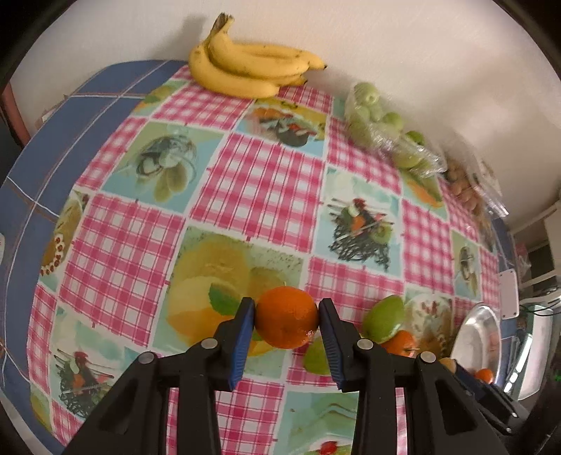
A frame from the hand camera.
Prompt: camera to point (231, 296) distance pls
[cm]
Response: About 17.6 centimetres.

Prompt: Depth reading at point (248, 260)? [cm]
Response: It's roughly 18.9 centimetres from the lens.

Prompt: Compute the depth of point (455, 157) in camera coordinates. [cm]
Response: Roughly 35.2 centimetres from the viewpoint.

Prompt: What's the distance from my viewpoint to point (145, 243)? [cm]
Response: Approximately 16.8 centimetres.

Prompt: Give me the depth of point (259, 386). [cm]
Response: Looks like 15.4 centimetres.

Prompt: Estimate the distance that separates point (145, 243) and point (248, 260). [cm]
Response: Around 9.9 centimetres, point to point.

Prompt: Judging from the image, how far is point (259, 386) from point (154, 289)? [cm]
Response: It comes to 12.2 centimetres.

